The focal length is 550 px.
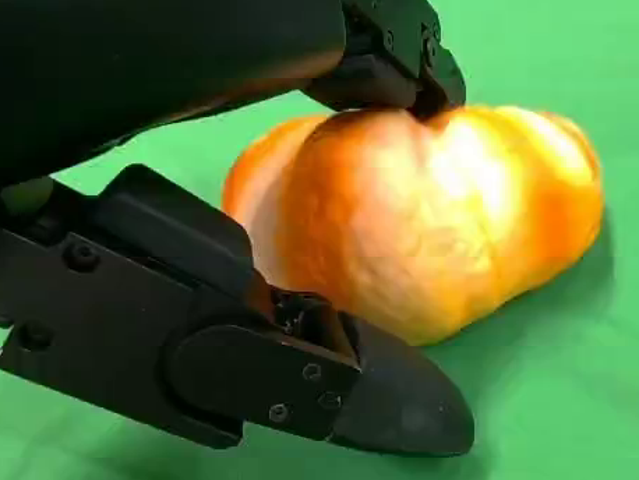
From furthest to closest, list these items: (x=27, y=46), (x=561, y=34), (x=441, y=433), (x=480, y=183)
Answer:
(x=561, y=34) → (x=480, y=183) → (x=441, y=433) → (x=27, y=46)

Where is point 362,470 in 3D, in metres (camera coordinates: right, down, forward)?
(0.009, 0.050, 0.120)

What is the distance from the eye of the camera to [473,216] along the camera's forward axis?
0.400 ft

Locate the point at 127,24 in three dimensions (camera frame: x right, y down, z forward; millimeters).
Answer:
(-22, -25, 62)

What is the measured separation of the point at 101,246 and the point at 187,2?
0.034m

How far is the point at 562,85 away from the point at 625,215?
10.9 centimetres

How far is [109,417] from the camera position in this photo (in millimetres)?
157

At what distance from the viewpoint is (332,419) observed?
0.291 feet

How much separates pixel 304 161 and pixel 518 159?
1.99 inches

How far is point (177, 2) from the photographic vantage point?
0.217ft

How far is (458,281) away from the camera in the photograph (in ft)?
0.402

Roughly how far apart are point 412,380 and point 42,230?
0.063 metres

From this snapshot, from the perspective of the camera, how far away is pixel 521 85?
25.9 centimetres

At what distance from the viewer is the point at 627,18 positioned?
29.5 cm

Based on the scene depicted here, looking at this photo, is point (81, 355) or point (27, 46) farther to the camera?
point (81, 355)

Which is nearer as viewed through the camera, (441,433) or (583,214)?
(441,433)

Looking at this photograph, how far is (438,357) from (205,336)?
0.252 ft

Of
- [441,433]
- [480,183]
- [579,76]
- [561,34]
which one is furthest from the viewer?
[561,34]

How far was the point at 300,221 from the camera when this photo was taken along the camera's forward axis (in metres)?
0.131

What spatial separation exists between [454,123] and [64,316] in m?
0.093

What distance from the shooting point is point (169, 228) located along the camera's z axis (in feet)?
0.268

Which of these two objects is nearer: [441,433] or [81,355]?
[81,355]

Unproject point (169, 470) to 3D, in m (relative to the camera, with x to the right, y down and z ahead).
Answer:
(-0.036, 0.055, 0.136)
